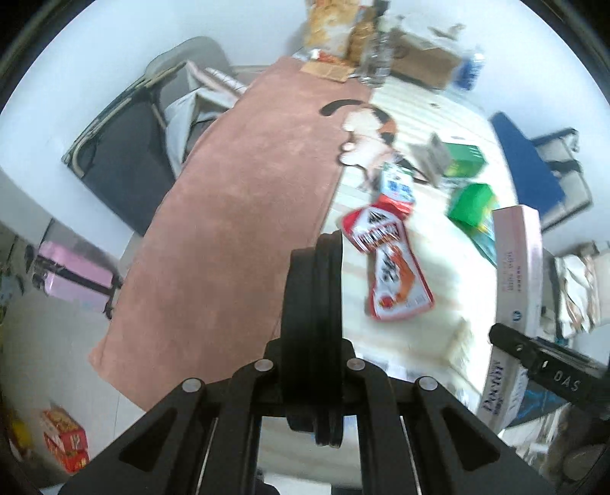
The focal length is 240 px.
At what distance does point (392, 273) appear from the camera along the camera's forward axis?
1.074ft

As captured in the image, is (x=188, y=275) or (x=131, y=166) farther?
(x=131, y=166)

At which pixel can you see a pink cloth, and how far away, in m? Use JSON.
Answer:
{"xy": [236, 214], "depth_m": 0.354}

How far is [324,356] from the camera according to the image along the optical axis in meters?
0.067

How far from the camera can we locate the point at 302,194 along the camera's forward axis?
0.371 meters

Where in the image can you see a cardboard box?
(423,61)

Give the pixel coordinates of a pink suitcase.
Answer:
[73, 274]

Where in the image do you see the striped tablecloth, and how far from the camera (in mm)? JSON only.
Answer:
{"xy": [418, 246], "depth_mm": 347}

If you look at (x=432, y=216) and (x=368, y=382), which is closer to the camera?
(x=368, y=382)

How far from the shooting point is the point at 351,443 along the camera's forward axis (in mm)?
246

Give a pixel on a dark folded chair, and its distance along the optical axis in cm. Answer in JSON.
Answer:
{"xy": [125, 160], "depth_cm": 64.3}

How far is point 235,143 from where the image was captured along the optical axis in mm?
410

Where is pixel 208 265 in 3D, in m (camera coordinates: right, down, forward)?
(-0.148, 0.011, 0.324)

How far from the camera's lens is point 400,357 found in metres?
0.287

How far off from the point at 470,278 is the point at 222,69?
3.998 feet

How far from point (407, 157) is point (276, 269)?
342 millimetres

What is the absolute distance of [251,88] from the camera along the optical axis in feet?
1.610

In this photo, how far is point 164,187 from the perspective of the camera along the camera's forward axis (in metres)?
0.918

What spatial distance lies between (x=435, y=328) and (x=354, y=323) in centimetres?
12.8

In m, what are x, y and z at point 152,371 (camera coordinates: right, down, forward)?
(-0.236, 0.171, 0.266)

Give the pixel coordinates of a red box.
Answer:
[64, 438]

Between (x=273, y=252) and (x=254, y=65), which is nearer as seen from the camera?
(x=273, y=252)

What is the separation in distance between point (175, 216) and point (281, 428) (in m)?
0.372
